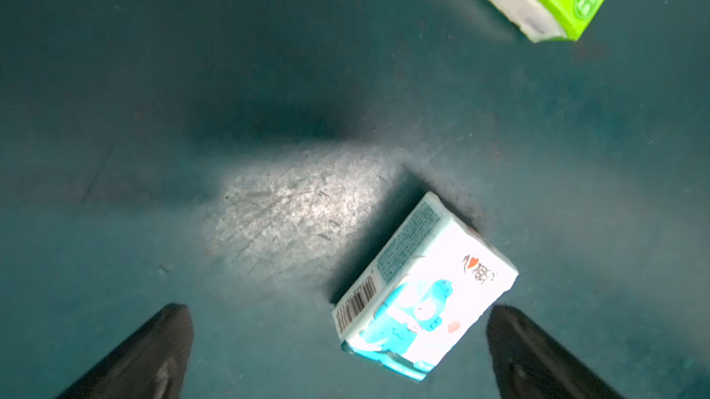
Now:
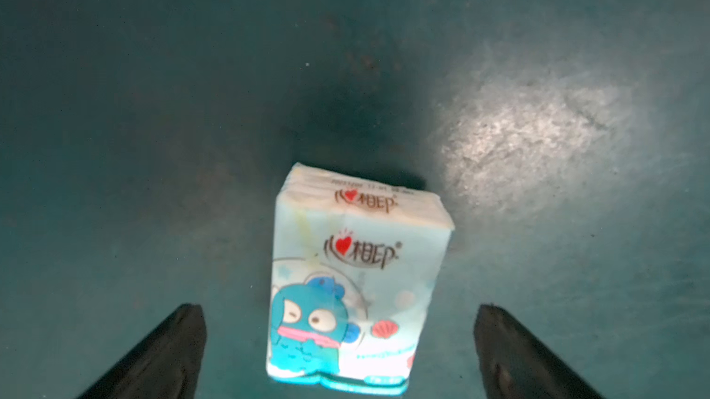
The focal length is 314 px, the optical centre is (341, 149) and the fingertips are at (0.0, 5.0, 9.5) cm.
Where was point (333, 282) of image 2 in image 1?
[449, 285]
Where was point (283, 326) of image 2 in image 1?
[394, 308]
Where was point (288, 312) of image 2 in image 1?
[410, 298]
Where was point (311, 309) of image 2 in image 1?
[422, 300]
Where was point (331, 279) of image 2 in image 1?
[450, 282]
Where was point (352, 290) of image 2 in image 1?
[455, 294]
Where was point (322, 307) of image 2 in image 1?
[432, 300]
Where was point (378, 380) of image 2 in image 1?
[422, 365]
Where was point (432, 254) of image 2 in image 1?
[505, 285]
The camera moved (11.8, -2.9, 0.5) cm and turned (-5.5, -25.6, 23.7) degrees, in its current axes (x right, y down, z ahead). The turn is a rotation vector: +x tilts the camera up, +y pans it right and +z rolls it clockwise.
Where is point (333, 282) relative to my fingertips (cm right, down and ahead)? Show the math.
In image 1: (449, 285)
Lens distortion: small
With the camera's turn undone = (449, 285) rotated by (5.5, 25.6, -23.7) degrees = (701, 187)
Parallax in x = 701 - 333 = 368 px
Pixels from centre = 701 - 341 = 360 px
Depth = (focal length * move right - pixels from centre * move ahead) / parallax = (314 * 11.8 - 360 * 0.5) / 368 = (3705.2 - 180) / 368 = 3525.2 / 368 = 9.6 cm
Right of the camera: about -0.3 cm
Down from the camera: about 3.8 cm
From the fingertips = (right, down, depth) - fingertips = (-0.3, 3.8, 9.6) - (0.0, 5.0, 9.5) = (-0.3, -1.2, 0.1) cm
Is that point where the fingertips would close? maybe
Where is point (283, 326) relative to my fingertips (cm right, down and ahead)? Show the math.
In image 1: (394, 308)
Lens distortion: small
With the camera's turn undone = (394, 308) rotated by (5.5, 25.6, -23.7) degrees = (625, 233)
Parallax in x = 625 - 283 = 342 px
Pixels from centre = 625 - 341 = 284 px
Depth = (focal length * move right - pixels from centre * move ahead) / parallax = (314 * 11.8 - 284 * 0.5) / 342 = (3705.2 - 142) / 342 = 3563.2 / 342 = 10.4 cm
Right of the camera: about -1.9 cm
Down from the camera: about 5.5 cm
From the fingertips = (right, down, depth) - fingertips = (-1.9, 5.5, 10.4) - (0.0, 5.0, 9.5) = (-1.9, 0.5, 0.9) cm
Is that point where the fingertips would close? maybe
